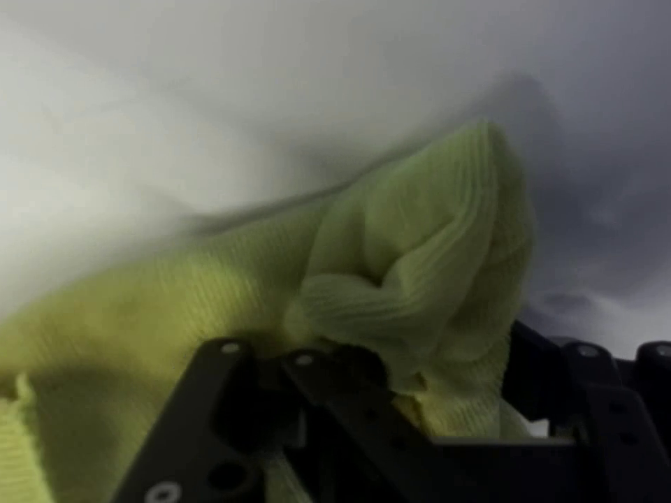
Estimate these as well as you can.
- farther target (the surface at column 104, row 466, the ribbed yellow towel located at column 426, row 301): the surface at column 104, row 466
- the surface at column 548, row 262 distance from lens: 16 centimetres
- distant one of the surface at column 612, row 360, the surface at column 323, row 199: the surface at column 323, row 199
- lens-to-surface at column 372, row 332 distance: 12 centimetres
- line length the ribbed yellow towel located at column 426, row 301 to the surface at column 104, row 466: 11 centimetres
